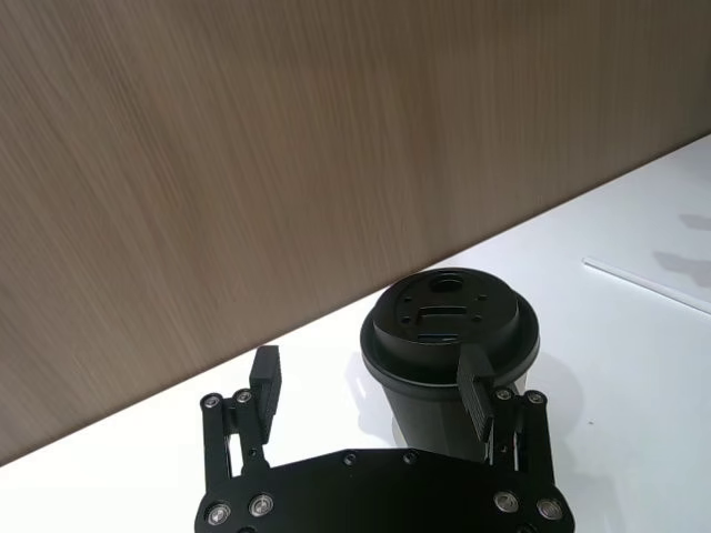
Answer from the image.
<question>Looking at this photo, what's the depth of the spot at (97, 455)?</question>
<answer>approx. 32.3 cm</answer>
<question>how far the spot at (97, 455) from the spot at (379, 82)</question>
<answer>approx. 36.3 cm</answer>
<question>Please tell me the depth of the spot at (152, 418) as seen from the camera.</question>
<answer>approx. 34.9 cm</answer>
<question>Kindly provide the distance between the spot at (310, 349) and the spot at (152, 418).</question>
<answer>approx. 13.7 cm</answer>
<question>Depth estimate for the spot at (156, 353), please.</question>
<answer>approx. 36.2 cm</answer>
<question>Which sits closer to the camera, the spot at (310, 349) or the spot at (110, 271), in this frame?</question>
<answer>the spot at (110, 271)</answer>
